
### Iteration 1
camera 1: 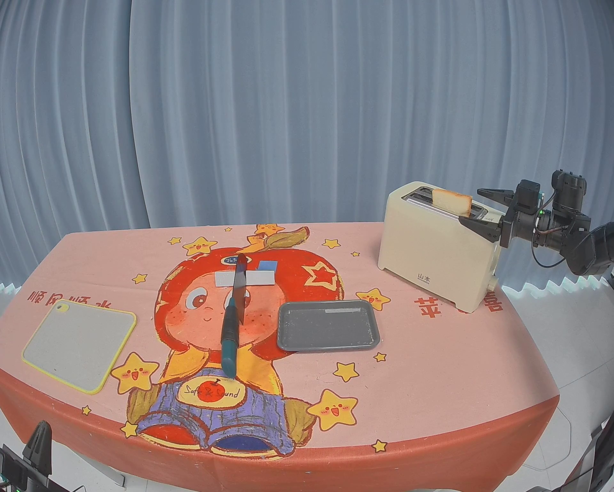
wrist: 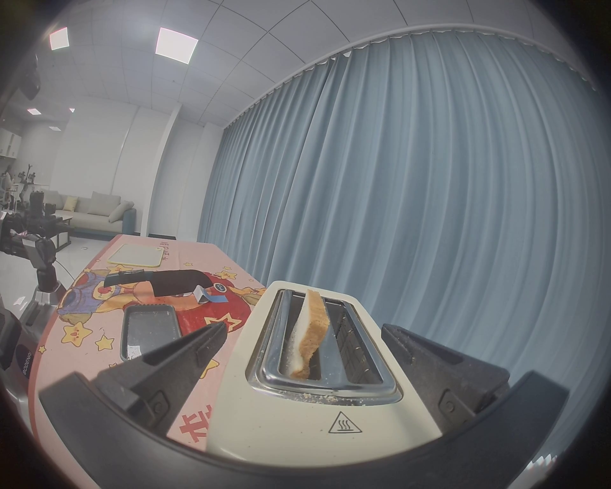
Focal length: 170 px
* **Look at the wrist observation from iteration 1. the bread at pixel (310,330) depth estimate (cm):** 9
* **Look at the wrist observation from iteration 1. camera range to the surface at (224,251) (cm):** 215

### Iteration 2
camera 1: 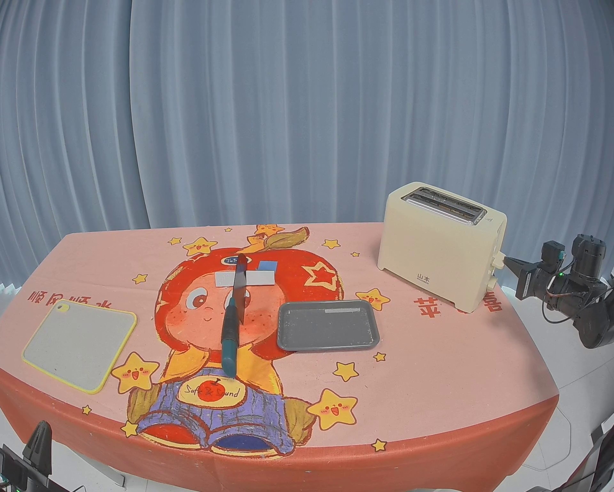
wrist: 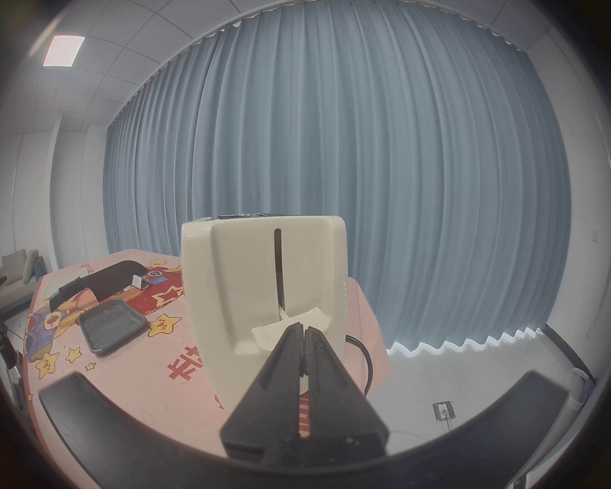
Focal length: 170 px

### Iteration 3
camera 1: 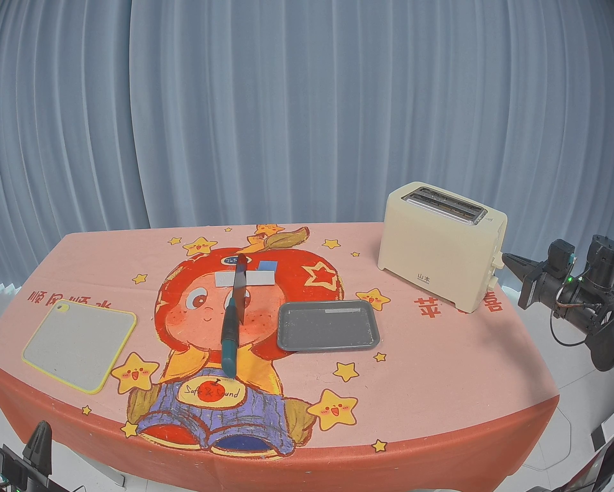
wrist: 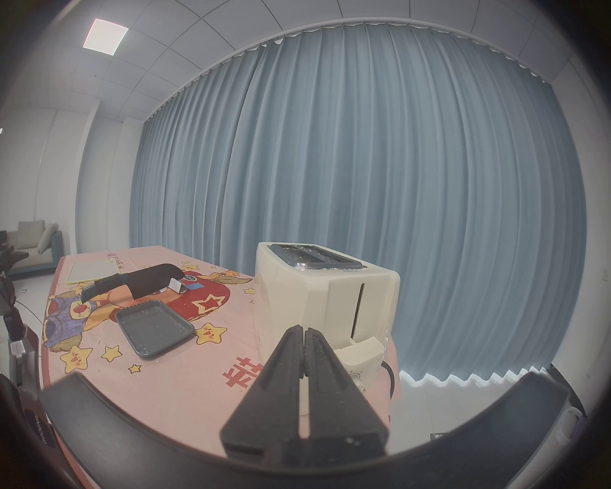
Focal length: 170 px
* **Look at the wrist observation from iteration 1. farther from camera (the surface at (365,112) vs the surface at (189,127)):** surface at (189,127)
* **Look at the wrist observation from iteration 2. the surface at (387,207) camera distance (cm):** 80
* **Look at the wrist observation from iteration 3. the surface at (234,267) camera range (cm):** 124
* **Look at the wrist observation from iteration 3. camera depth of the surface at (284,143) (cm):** 99
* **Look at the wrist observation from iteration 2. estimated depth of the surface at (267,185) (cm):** 90
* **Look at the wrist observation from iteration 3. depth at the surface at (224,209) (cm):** 117
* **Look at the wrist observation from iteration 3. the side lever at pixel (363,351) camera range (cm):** 13
